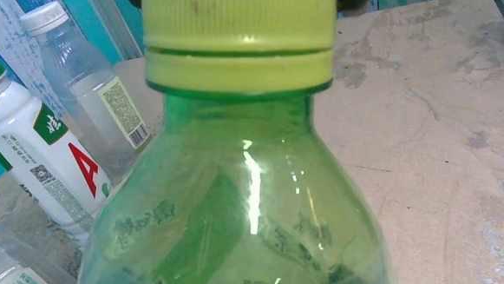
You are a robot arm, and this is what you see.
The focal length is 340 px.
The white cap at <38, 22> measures 1 inch across.
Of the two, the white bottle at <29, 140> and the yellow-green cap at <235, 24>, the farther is the white bottle.
